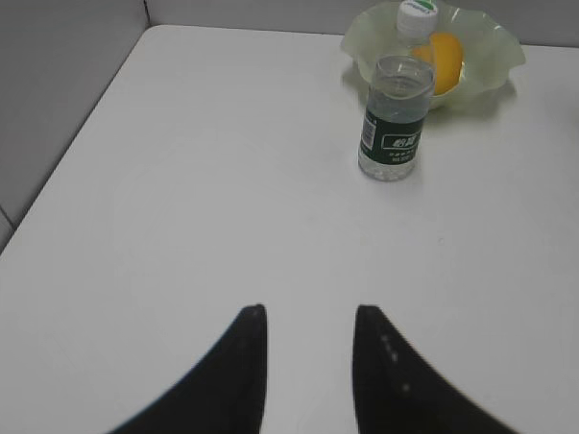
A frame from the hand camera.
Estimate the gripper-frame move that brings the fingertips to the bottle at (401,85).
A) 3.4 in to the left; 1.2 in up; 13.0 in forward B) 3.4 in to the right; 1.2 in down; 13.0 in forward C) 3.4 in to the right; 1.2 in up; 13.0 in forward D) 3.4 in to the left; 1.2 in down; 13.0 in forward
C
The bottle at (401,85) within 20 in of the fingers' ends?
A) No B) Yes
B
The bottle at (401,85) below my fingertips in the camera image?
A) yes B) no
B
